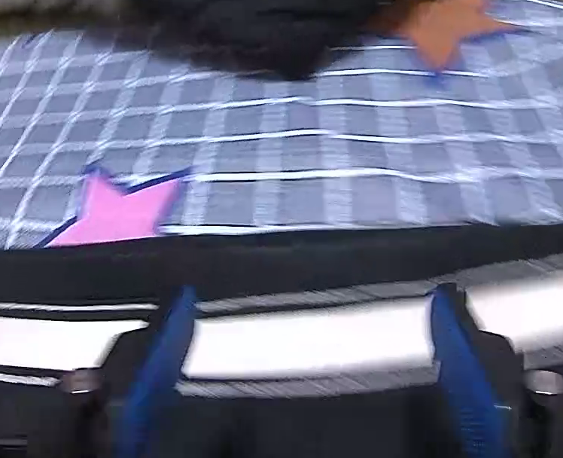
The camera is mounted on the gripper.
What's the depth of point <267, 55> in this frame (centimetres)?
34.4 centimetres.
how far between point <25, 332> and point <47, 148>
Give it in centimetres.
17.9 centimetres.
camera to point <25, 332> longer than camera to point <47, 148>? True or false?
False.
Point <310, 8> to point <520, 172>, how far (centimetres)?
19.8 centimetres.
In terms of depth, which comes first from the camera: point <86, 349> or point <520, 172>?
Point <86, 349>.
